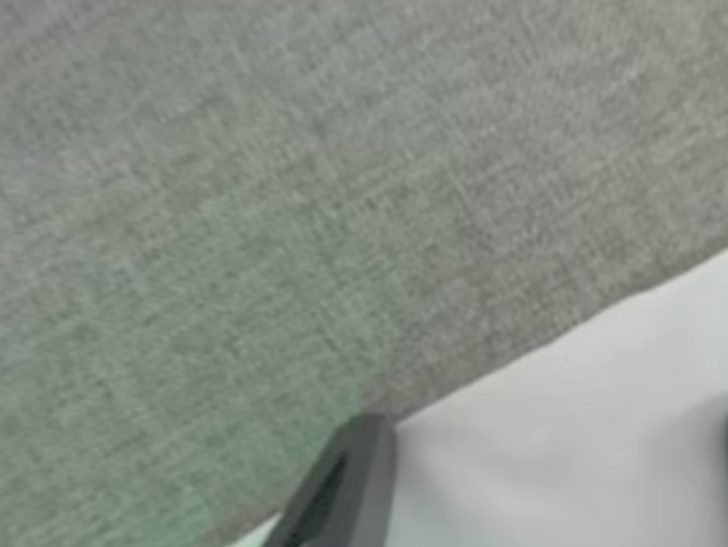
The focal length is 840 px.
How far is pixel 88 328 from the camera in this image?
0.385 feet

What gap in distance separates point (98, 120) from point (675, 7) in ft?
0.247

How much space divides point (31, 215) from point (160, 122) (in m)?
0.021

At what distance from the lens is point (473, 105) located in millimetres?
105

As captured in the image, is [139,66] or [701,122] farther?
[139,66]

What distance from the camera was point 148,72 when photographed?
120mm

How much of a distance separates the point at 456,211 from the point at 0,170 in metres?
0.061

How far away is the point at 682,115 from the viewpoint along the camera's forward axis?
0.318ft

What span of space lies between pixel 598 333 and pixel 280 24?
57 mm

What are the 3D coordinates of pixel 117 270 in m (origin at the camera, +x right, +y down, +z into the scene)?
(-0.030, 0.000, 0.117)

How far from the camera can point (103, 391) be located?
11.5cm

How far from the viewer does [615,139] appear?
3.91 inches

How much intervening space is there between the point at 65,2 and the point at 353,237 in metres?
0.053

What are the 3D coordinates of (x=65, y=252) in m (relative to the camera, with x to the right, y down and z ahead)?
(-0.037, -0.002, 0.120)

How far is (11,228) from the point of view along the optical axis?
12.3cm

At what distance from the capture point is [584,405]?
0.097m

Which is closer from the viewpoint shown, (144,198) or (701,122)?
(701,122)

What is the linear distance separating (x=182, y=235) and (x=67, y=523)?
3.8cm

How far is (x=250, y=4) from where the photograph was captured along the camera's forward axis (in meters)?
0.117

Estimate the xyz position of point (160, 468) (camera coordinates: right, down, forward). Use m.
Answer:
(-0.024, 0.024, 0.112)
